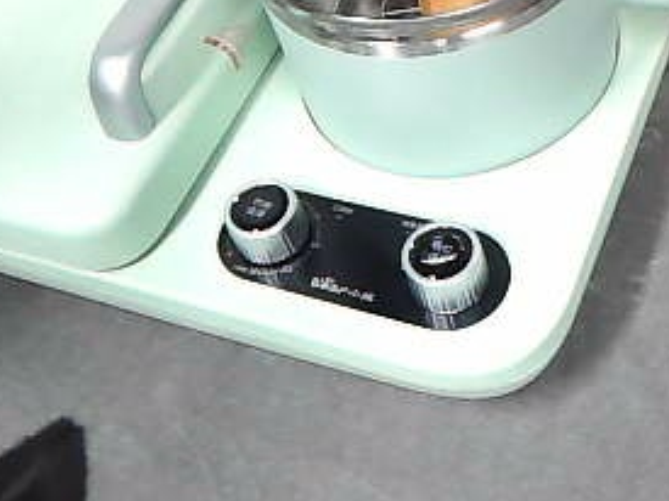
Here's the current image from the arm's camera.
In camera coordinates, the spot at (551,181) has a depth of 46.8 cm.
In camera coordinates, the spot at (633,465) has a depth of 44.5 cm.
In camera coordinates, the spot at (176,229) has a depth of 50.3 cm.
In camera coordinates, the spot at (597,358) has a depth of 47.5 cm.
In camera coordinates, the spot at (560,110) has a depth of 46.7 cm.
